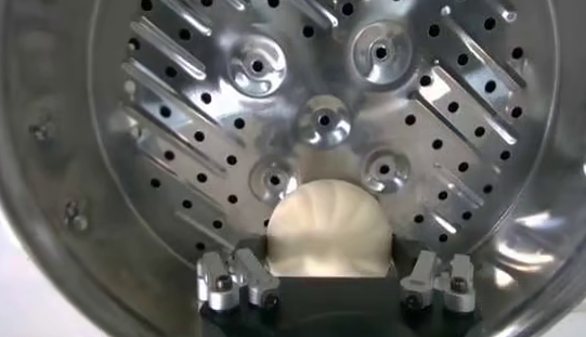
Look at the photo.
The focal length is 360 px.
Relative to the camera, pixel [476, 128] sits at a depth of 218 millimetres.
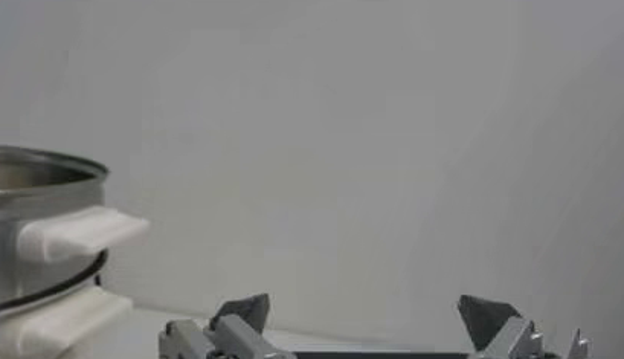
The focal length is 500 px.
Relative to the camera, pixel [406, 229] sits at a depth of 608 millimetres.
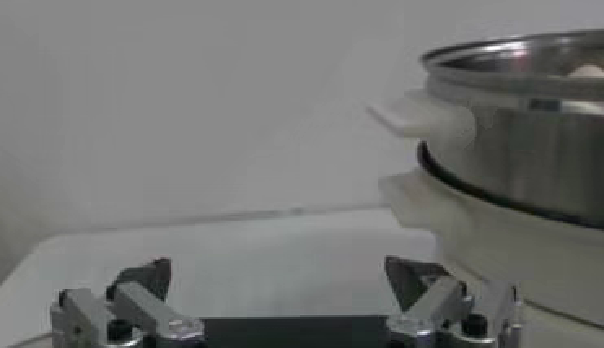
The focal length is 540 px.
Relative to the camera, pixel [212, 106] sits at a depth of 663 millimetres.
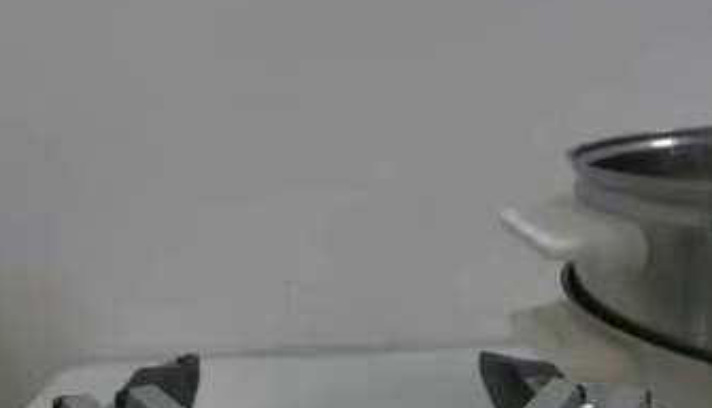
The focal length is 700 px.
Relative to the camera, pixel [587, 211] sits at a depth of 347 millimetres.
